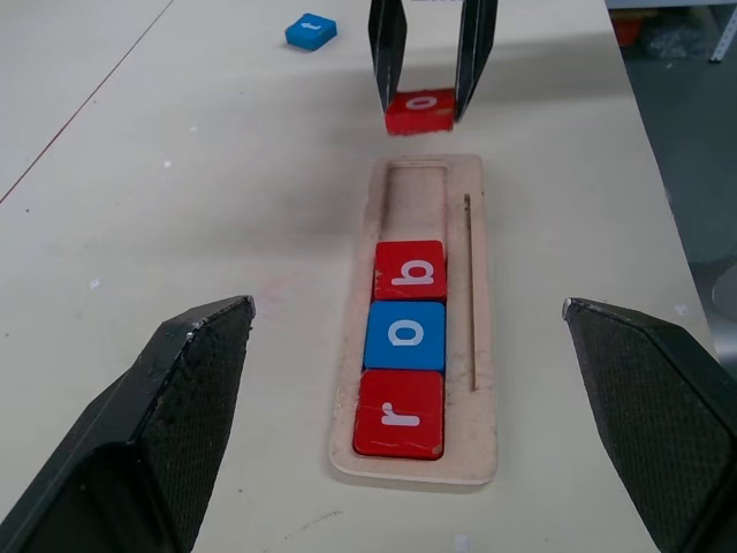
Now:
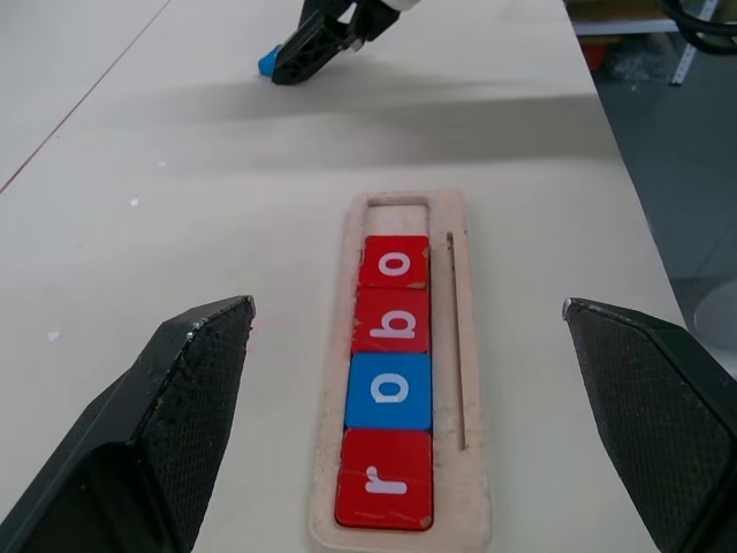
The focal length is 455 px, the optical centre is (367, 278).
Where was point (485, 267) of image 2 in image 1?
[501, 227]
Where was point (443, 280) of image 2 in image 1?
[460, 238]
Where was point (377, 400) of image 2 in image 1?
[393, 343]
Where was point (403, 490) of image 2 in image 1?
[416, 423]
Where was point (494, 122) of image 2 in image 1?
[516, 90]
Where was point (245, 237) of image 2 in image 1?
[272, 197]
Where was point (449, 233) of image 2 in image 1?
[466, 195]
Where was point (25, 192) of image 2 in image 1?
[67, 155]
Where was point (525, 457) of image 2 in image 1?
[532, 400]
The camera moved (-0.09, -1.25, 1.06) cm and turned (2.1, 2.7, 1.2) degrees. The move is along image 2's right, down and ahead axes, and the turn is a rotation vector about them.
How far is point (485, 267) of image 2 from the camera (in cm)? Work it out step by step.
In image 1: (501, 227)
Lens distortion: small
Without the rotation = (501, 227) rotated by (-2.1, -2.7, -1.2) degrees = (477, 242)
Disparity in y = 242 - 267 = -25 px
Pixels from centre = 242 - 278 = -36 px
Depth = (focal length × move down - pixels from centre × move ahead) / disparity = (455 × (-1.25) - (-36) × 1.06) / (-25) = (-568.75 - (-38.16)) / (-25) = -530.59 / (-25) = 21.2 cm
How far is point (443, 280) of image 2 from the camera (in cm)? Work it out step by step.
In image 1: (460, 238)
Lens distortion: small
Without the rotation = (460, 238) rotated by (-2.1, -2.7, -1.2) degrees = (437, 253)
Disparity in y = 253 - 280 = -27 px
Pixels from centre = 253 - 278 = -25 px
Depth = (focal length × move down - pixels from centre × move ahead) / disparity = (455 × (-1.25) - (-25) × 1.06) / (-27) = (-568.75 - (-26.5)) / (-27) = -542.25 / (-27) = 20.1 cm
